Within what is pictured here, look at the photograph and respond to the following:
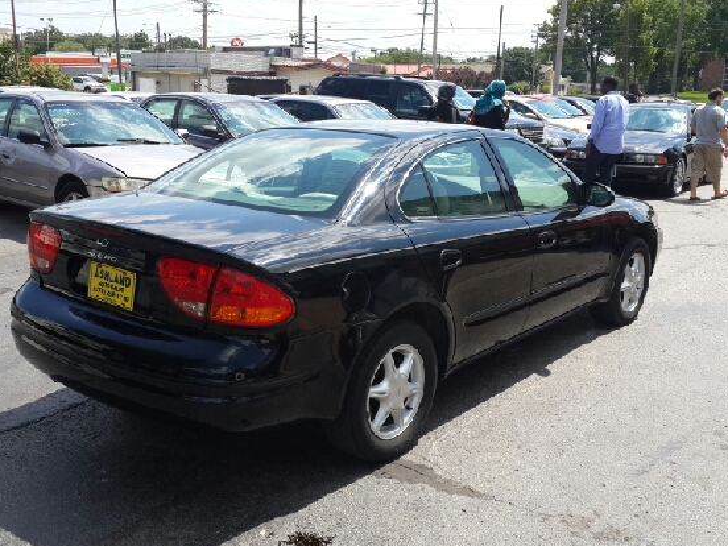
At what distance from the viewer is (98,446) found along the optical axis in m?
3.97

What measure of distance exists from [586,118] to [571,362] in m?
18.2

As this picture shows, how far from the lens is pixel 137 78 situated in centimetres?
7015

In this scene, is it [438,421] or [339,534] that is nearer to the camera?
[339,534]

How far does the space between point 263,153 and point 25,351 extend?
5.16 feet

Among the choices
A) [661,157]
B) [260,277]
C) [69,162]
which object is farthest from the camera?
[661,157]

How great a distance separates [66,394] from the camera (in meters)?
4.60

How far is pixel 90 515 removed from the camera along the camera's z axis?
10.9 ft

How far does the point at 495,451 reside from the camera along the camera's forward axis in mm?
4086

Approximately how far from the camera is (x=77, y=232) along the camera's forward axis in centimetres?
366

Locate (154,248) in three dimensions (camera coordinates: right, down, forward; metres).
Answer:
(-0.85, -0.10, 3.36)

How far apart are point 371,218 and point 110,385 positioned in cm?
135

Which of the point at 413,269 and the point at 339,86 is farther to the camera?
the point at 339,86

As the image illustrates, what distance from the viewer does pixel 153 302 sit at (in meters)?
3.36

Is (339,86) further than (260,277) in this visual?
Yes

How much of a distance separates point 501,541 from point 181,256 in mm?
1689

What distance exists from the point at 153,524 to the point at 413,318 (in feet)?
4.83

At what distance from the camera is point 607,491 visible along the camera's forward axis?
3732mm

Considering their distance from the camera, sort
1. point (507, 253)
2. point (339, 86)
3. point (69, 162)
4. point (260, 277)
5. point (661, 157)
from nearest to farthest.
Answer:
point (260, 277)
point (507, 253)
point (69, 162)
point (661, 157)
point (339, 86)

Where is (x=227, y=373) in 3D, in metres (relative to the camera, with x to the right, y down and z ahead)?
(-0.52, 0.39, 3.17)

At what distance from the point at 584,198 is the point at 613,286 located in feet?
2.72

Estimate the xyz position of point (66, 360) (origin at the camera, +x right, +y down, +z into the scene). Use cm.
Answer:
(-128, 38, 357)

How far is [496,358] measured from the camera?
553 centimetres
